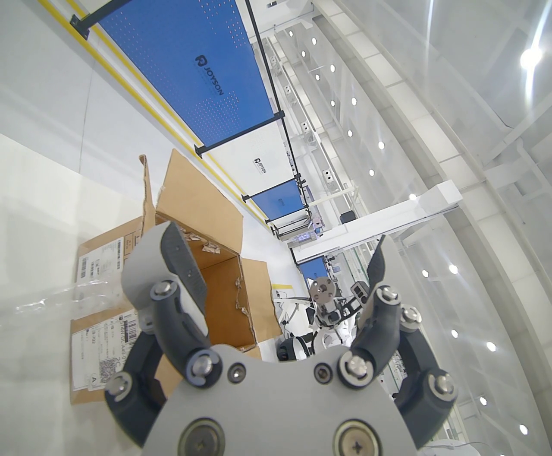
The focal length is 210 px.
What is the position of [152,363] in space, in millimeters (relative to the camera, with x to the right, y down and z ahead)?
(-52, 55, 80)

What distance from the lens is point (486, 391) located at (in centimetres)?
454.0

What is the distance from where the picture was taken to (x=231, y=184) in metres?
3.37

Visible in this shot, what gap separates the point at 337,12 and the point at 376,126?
4197 mm

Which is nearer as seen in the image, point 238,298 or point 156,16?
point 238,298

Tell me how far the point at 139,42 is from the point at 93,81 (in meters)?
0.52

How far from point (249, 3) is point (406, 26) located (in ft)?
18.69

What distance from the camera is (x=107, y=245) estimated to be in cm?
31.1

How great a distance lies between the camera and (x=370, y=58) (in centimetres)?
565.5

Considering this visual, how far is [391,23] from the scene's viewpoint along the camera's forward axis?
4964 mm

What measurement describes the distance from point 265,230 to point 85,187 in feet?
14.27

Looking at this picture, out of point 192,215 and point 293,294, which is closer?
point 192,215

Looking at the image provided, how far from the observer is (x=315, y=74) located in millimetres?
7603

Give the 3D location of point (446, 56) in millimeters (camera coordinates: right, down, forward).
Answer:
(3595, -3744, 4063)

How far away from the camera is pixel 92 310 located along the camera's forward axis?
0.915ft

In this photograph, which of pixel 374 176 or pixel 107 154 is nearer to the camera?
pixel 107 154

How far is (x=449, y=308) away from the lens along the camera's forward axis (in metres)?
5.41
